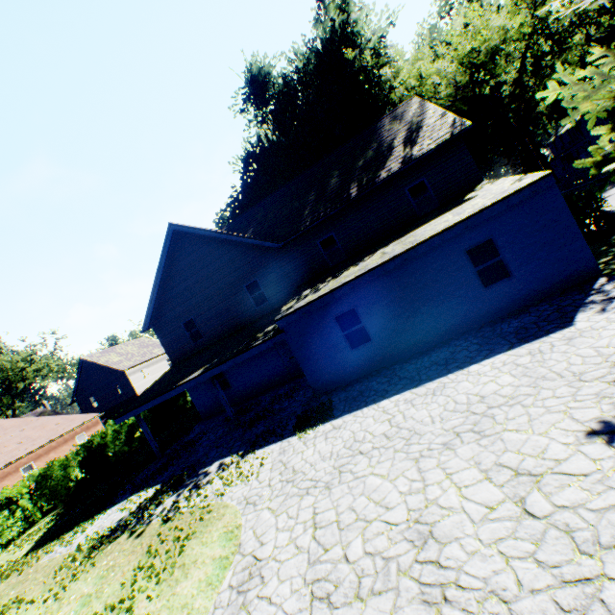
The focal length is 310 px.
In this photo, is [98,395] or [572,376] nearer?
[572,376]

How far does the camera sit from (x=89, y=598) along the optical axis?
22.5 feet

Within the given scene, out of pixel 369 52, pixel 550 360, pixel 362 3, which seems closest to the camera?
pixel 550 360

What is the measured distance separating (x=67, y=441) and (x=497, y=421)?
3949 centimetres

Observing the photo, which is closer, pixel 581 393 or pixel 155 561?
pixel 581 393

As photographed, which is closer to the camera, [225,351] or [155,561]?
[155,561]

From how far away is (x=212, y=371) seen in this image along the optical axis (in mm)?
13312

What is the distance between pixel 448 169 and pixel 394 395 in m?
11.3

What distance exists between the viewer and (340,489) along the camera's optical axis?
596 centimetres

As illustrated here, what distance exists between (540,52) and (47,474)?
121 feet

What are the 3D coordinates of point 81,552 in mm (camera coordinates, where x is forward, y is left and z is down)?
(9398, 6917, 7475)

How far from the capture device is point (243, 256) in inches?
691

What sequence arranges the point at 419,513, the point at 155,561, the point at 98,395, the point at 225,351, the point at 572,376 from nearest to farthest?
1. the point at 419,513
2. the point at 572,376
3. the point at 155,561
4. the point at 225,351
5. the point at 98,395

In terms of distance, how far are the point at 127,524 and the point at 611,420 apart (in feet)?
40.7

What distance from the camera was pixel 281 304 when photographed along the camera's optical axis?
17.5m

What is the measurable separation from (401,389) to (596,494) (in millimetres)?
5334

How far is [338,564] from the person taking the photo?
4387mm

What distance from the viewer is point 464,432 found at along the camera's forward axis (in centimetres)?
567

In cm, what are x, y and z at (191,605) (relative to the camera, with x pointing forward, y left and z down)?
(508, 191, 493)

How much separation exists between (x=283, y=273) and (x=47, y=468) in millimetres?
17208

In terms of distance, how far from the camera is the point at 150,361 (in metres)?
44.5

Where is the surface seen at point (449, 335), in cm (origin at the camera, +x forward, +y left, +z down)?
(1073, -495, 99)

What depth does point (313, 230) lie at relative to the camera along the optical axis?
16328 mm
